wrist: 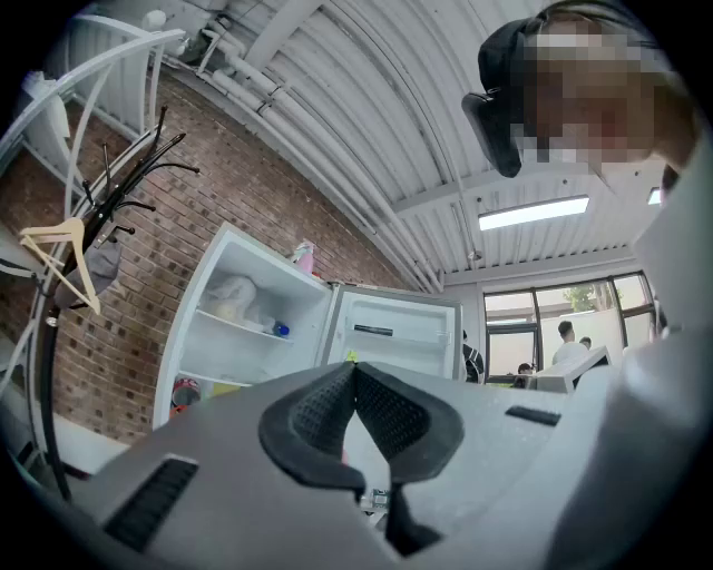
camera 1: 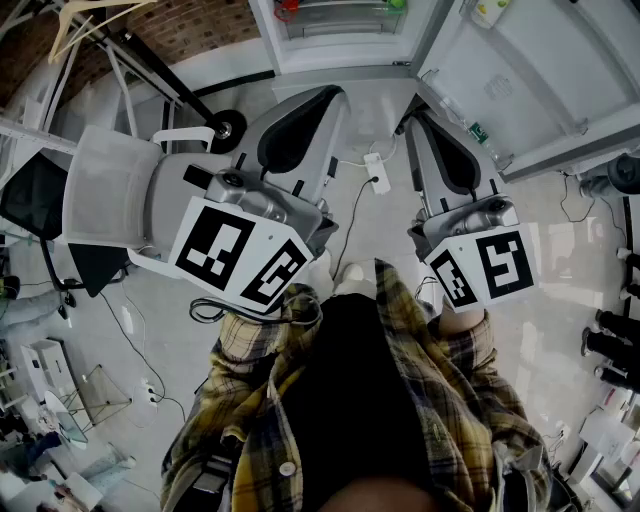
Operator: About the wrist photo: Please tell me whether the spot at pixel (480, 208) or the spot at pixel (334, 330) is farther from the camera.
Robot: the spot at pixel (480, 208)
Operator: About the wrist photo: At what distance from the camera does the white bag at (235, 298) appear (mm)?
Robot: about 612 millimeters
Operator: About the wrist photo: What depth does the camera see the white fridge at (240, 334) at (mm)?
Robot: about 746 millimeters
